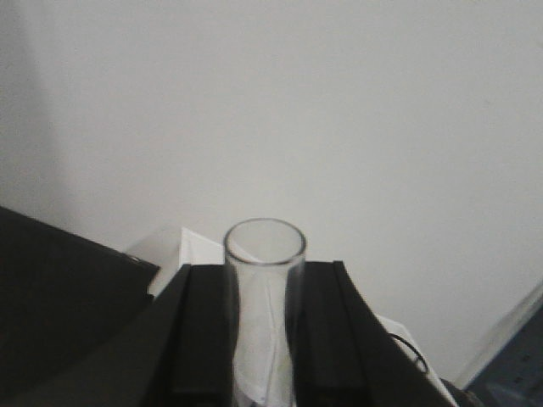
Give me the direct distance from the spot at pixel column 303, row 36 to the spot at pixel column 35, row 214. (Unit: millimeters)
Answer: Somewhere around 498 mm.
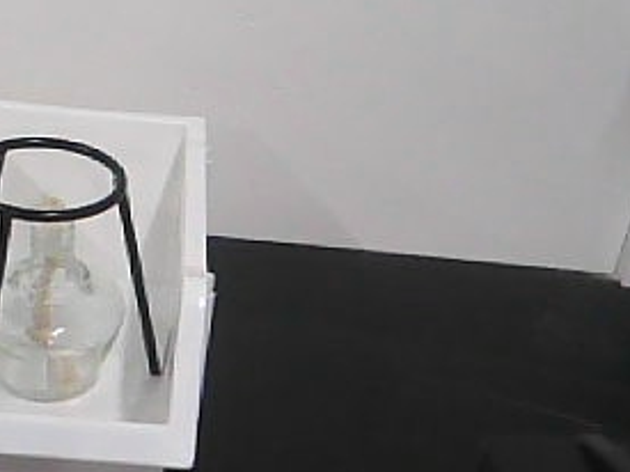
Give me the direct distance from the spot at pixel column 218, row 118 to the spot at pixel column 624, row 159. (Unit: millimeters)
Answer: Somewhere around 260 mm.
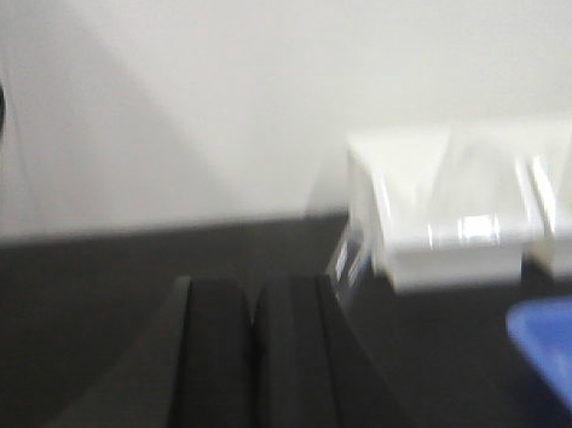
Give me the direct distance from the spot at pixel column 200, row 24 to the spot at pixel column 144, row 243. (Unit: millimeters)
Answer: Somewhere around 302 mm.
